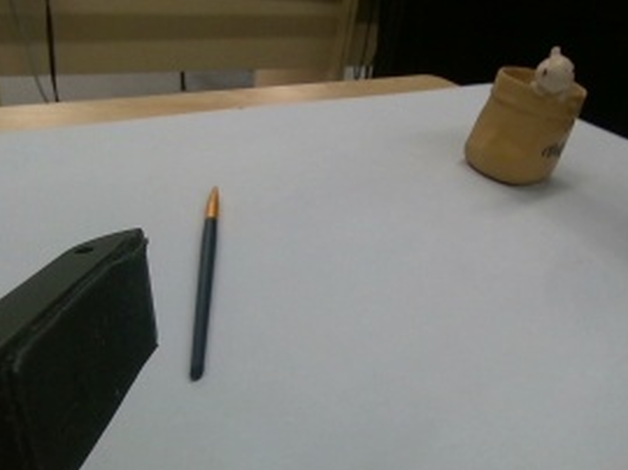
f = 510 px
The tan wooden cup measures 0.068 m across.
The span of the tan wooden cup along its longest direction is 0.105 m.
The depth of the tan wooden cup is 0.388 m.
